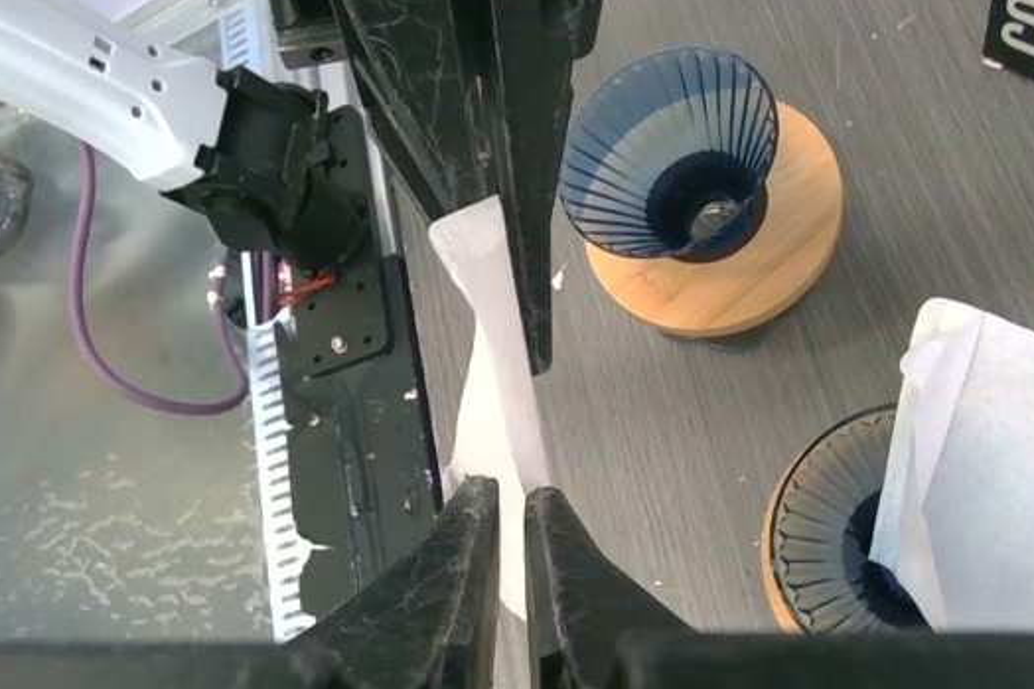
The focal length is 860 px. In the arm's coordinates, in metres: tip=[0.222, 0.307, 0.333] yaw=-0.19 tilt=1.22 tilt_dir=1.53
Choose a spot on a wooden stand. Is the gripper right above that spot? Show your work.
Wooden stand: pixel (701, 301)
Going straight down, the gripper lands at: (746, 618)
Error right in the picture: about 0.003 m
Error up in the picture: about 0.134 m
Picture right, in the arm's axes = (cos(yaw), sin(yaw)) = (cos(-0.19), sin(-0.19)) = (0.982, -0.189)
Picture up, in the arm's axes = (-sin(yaw), cos(yaw)) = (0.189, 0.982)
Move = error right * picture right + error up * picture up = 0.003 * (0.982, -0.189) + 0.134 * (0.189, 0.982) = (0.028, 0.131) m
New position = tip + move = (0.222, 0.307) + (0.028, 0.131) = (0.250, 0.438) m
Length of the move = sqrt(0.028^2 + 0.131^2) = 0.134 m
Lined up (within 0.02 m)? 0.134 >= 0.02, so no
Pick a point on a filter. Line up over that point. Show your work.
Filter: pixel (673, 137)
Going straight down, the gripper lands at: (746, 618)
Error right in the picture: about -0.001 m
Error up in the picture: about 0.208 m
Picture right, in the arm's axes = (cos(yaw), sin(yaw)) = (cos(-0.19), sin(-0.19)) = (0.982, -0.189)
Picture up, in the arm's axes = (-sin(yaw), cos(yaw)) = (0.189, 0.982)
Move = error right * picture right + error up * picture up = -0.001 * (0.982, -0.189) + 0.208 * (0.189, 0.982) = (0.038, 0.204) m
New position = tip + move = (0.222, 0.307) + (0.038, 0.204) = (0.260, 0.511) m
Length of the move = sqrt(0.038^2 + 0.204^2) = 0.208 m
Lined up before moving (within 0.02 m)? 0.208 >= 0.02, so no
